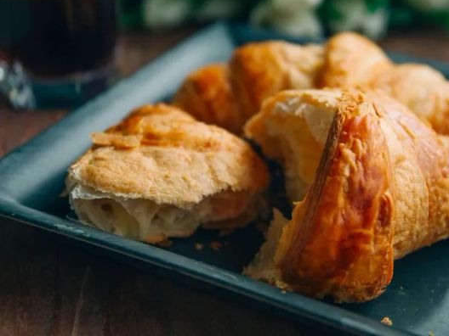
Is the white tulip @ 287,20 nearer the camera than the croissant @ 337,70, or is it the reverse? The croissant
